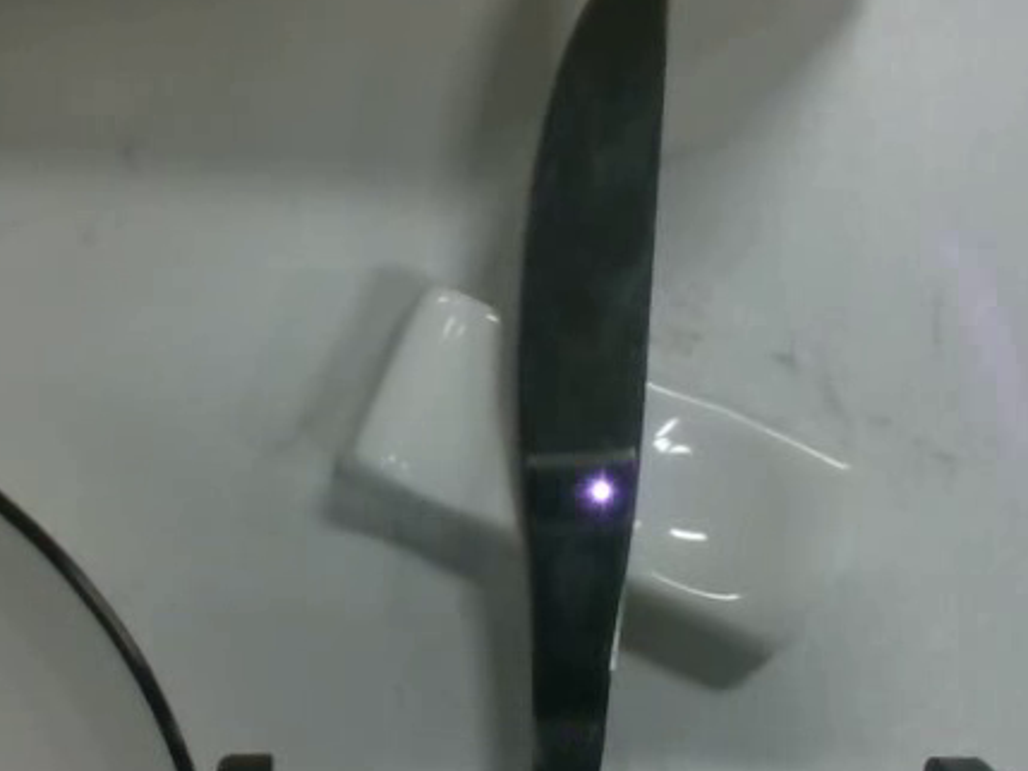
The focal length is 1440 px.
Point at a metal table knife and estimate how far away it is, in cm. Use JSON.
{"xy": [588, 274], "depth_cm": 20.5}
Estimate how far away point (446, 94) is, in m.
0.231
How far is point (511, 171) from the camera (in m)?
0.230
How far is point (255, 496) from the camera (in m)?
0.226
